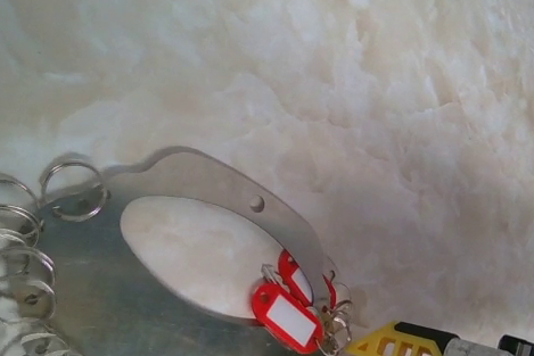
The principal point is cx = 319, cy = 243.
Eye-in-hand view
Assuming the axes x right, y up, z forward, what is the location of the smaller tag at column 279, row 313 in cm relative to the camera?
(-2.1, -3.7, 23.8)
